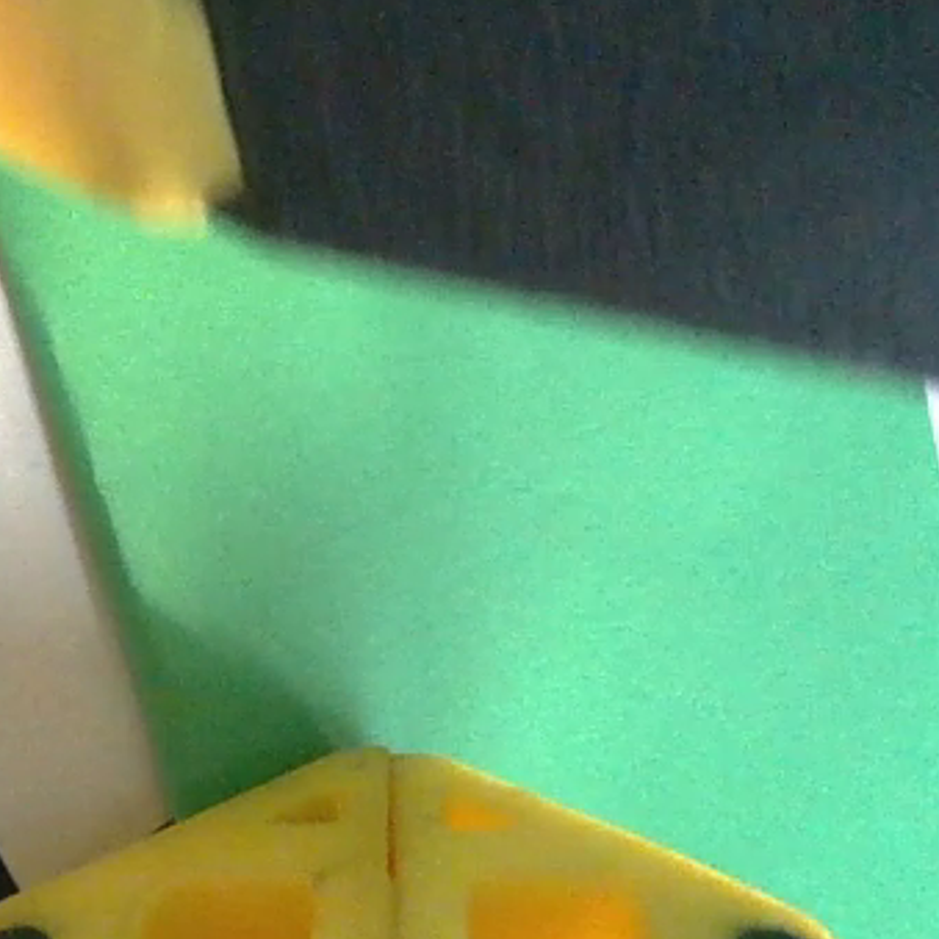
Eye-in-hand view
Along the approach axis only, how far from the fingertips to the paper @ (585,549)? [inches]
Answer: about 0.8 inches
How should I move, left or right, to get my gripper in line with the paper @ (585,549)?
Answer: right
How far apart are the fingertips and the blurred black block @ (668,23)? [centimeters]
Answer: about 7.5 centimeters
